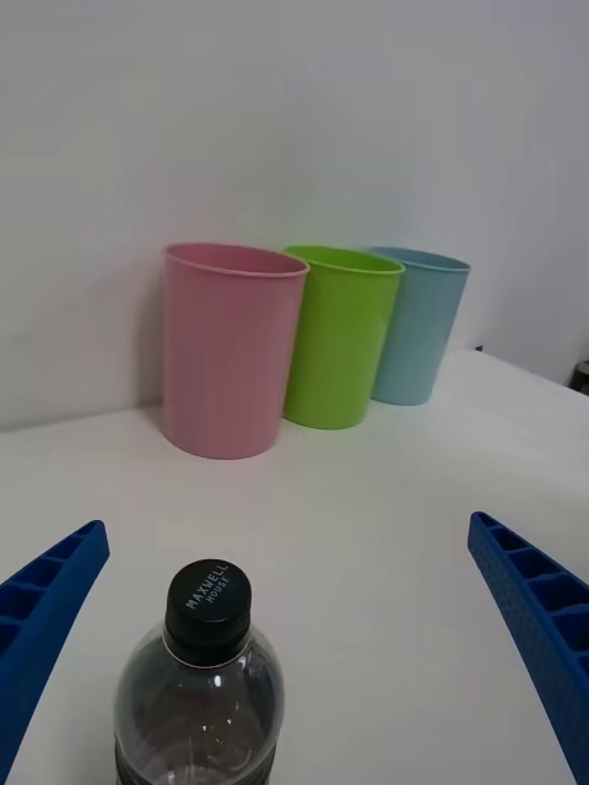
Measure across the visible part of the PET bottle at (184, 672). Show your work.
Physical size ≈ 6.2 cm
Opposite edges: (124, 672), (280, 672)
Size in the image = 280 − 124 = 156 px
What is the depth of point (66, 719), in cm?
28.7
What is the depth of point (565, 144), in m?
0.979
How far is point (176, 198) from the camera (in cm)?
56.8
